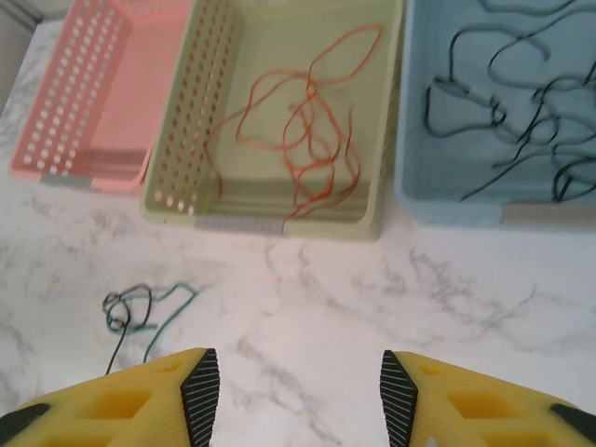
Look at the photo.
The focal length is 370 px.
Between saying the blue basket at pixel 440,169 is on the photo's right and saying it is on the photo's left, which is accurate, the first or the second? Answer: the first
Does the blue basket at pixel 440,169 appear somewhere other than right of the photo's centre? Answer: no
